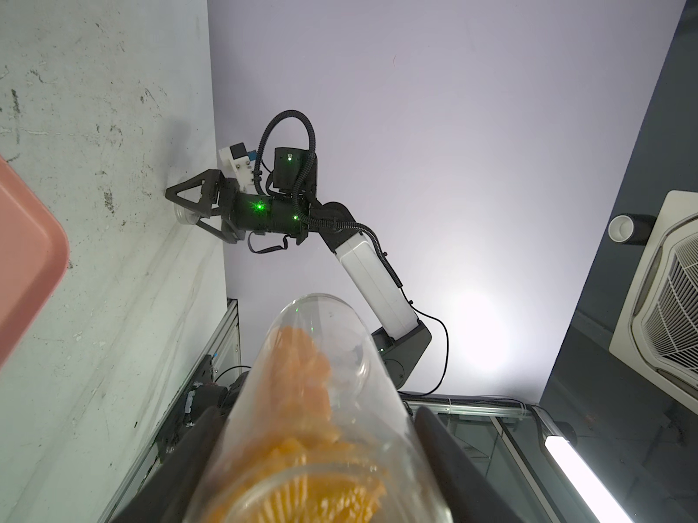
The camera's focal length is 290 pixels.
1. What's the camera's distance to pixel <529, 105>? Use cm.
69.4 cm or so.
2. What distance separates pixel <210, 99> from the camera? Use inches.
Somewhere near 22.5 in.
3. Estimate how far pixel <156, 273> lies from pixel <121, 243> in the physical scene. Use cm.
It comes to 8.7 cm.
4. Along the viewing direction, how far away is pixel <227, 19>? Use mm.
Pixel <227, 19> sits about 594 mm away.
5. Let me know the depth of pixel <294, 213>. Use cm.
Depth: 45.8 cm.
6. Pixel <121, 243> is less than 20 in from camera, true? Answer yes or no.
Yes.
